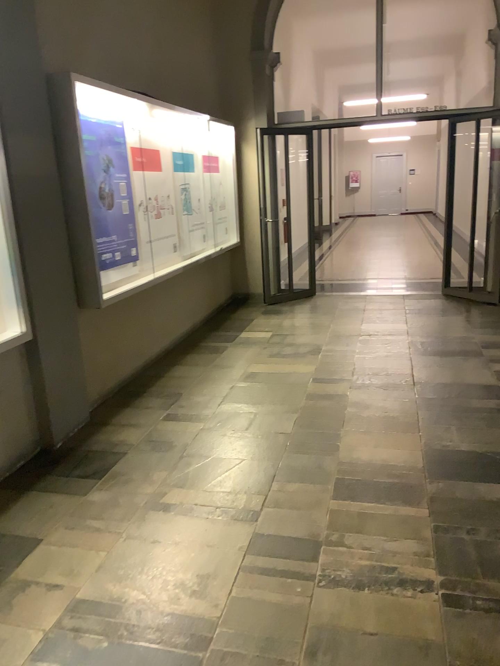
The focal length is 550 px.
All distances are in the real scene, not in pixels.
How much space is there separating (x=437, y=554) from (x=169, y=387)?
8.28 feet

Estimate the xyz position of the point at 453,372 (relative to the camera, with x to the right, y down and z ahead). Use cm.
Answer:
(159, 36, 431)

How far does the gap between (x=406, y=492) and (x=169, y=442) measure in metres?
1.43

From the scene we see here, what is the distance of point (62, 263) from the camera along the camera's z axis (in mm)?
3361

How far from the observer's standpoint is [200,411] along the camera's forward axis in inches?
150

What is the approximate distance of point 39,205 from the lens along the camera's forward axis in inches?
123

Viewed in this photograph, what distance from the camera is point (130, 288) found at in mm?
4164

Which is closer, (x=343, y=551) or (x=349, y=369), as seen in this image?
(x=343, y=551)

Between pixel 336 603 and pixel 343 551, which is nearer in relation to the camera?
pixel 336 603

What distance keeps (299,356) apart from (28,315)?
2.49m

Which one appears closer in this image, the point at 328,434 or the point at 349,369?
the point at 328,434

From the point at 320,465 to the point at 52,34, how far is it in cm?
302

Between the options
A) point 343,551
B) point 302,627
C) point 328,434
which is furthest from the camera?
point 328,434

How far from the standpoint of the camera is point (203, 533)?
2.45 meters

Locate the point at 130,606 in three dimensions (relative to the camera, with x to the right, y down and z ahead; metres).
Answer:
(-0.44, 1.04, 2.04)

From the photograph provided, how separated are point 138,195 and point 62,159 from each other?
3.88ft

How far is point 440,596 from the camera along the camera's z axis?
2027mm

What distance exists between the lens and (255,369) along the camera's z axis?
4.58 metres

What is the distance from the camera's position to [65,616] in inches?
79.0

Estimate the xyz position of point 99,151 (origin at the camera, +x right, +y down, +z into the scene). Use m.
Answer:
(-1.05, -1.23, 3.88)

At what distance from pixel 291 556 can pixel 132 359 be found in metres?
2.65

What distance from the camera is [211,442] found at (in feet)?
10.9

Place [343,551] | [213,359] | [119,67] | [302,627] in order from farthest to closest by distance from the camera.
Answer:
[213,359], [119,67], [343,551], [302,627]
